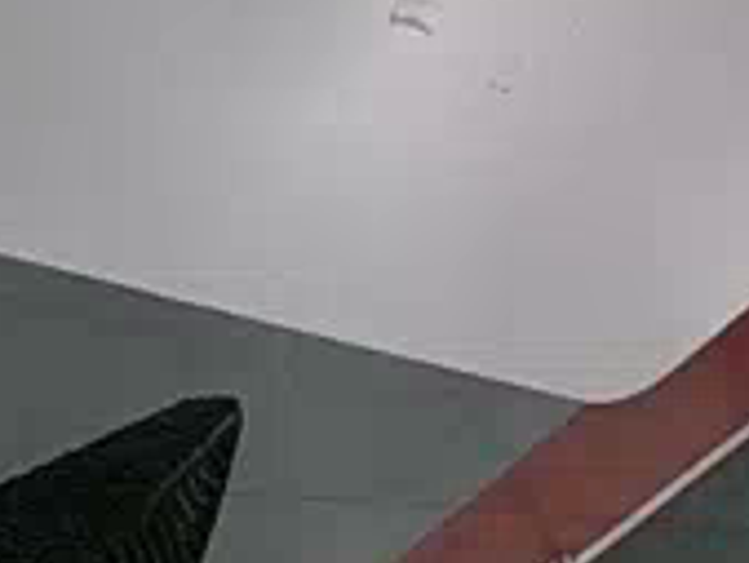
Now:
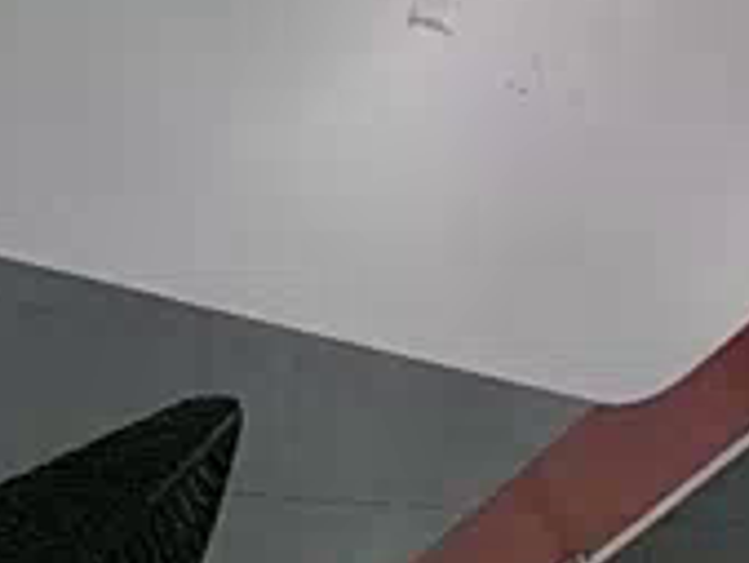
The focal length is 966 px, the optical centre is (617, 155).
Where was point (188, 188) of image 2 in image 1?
[172, 183]
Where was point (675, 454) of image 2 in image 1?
[662, 454]
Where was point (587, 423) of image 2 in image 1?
[575, 422]
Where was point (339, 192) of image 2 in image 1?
[322, 189]
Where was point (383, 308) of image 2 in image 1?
[366, 304]
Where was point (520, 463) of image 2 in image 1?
[507, 462]
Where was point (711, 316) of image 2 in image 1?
[694, 316]
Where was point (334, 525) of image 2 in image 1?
[320, 523]
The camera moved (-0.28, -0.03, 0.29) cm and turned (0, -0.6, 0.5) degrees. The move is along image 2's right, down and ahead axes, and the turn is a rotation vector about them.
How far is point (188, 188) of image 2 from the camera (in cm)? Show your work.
In image 1: (172, 183)
Lens distortion: small
Corrected for the turn = (172, 183) rotated by (0, 0.6, -0.5) degrees = (184, 187)
Shift in x = 184 − 188 = -4 px, too small to triangulate
Depth ≈ 30.7 cm
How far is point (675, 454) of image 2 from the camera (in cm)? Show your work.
In image 1: (662, 454)
Lens distortion: small
Corrected for the turn = (662, 454) rotated by (0, 0.6, -0.5) degrees = (675, 454)
Shift in x = 675 − 675 = 0 px, too small to triangulate
Depth ≈ 297.2 cm
